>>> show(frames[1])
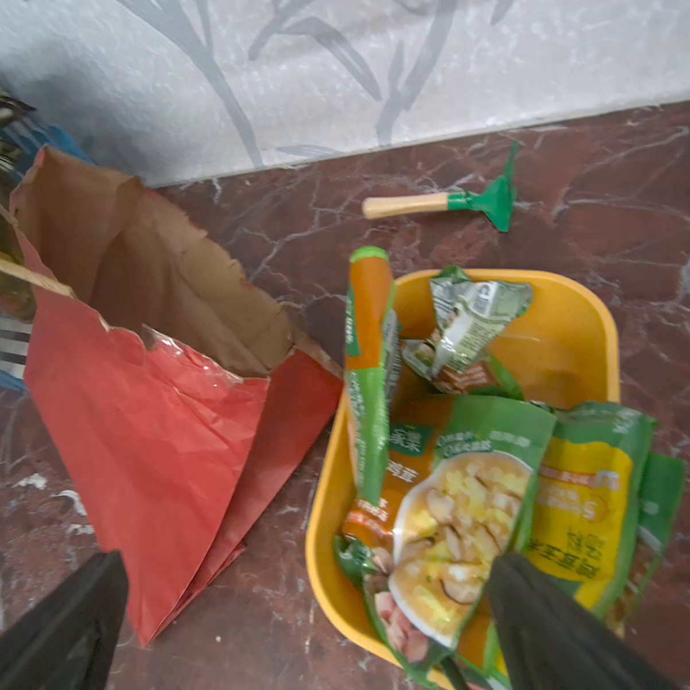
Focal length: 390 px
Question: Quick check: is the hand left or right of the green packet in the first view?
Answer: left

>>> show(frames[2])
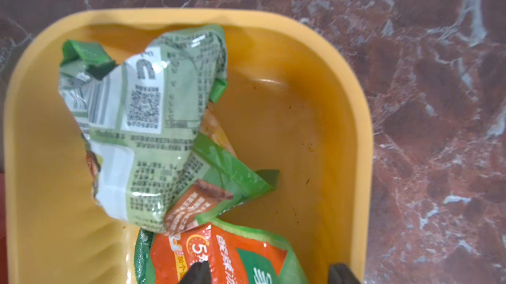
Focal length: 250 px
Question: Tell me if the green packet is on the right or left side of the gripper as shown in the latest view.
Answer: left

